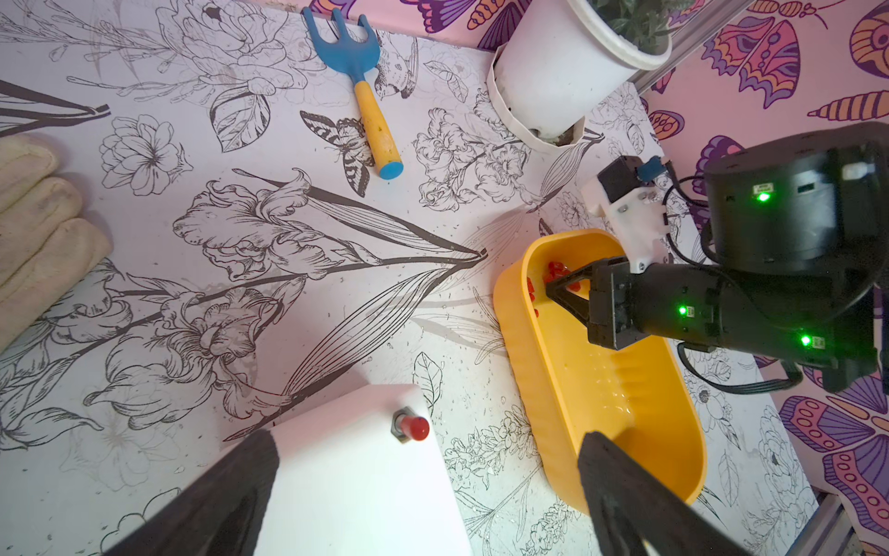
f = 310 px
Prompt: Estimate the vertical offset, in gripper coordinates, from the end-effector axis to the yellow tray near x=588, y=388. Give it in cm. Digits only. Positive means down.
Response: 17.6

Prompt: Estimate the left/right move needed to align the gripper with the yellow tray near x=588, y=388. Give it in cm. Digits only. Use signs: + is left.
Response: -17.7

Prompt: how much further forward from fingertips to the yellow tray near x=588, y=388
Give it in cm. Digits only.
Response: 19.2

